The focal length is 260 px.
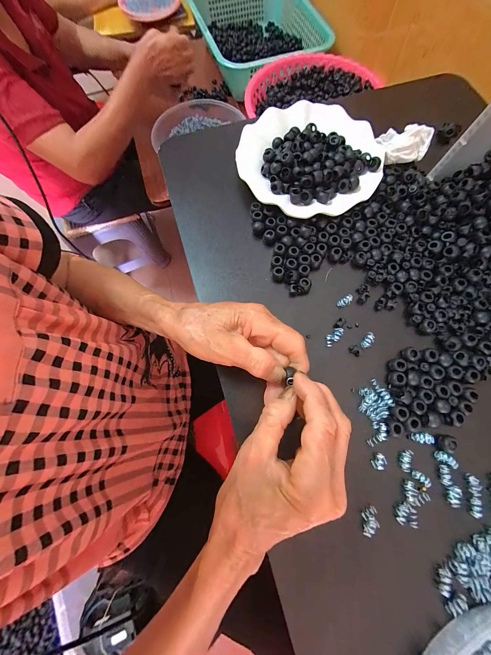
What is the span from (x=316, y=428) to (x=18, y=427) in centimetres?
19.1

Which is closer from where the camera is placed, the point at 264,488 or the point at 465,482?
the point at 264,488

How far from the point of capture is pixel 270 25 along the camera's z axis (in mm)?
776

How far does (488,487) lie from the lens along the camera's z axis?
227 mm

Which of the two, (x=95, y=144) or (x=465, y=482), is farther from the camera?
(x=95, y=144)

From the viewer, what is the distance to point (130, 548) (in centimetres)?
36.6

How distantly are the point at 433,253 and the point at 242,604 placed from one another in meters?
0.576

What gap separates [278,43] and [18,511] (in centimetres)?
119.1

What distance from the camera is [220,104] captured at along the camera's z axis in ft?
2.167

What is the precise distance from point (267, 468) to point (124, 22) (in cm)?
148.6

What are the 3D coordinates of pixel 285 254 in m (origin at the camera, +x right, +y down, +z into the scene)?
(0.048, -0.085, 0.296)

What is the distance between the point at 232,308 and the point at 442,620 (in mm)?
298

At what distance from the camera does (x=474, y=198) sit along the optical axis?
0.863ft

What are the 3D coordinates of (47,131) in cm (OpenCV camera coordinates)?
(-38.0, -38.1, 51.2)

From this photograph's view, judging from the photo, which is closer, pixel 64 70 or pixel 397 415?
pixel 397 415

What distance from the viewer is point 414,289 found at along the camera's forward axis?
0.273 metres

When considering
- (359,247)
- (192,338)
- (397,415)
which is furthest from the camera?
(359,247)

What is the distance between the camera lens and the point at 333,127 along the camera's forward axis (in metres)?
0.328

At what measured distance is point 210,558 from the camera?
0.178 metres

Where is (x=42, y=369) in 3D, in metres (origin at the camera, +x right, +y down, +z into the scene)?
(-0.147, 0.030, 0.201)

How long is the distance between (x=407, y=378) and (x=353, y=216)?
19.2 cm

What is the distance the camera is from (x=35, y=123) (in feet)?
1.657

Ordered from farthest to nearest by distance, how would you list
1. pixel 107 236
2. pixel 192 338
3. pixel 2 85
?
pixel 107 236
pixel 2 85
pixel 192 338
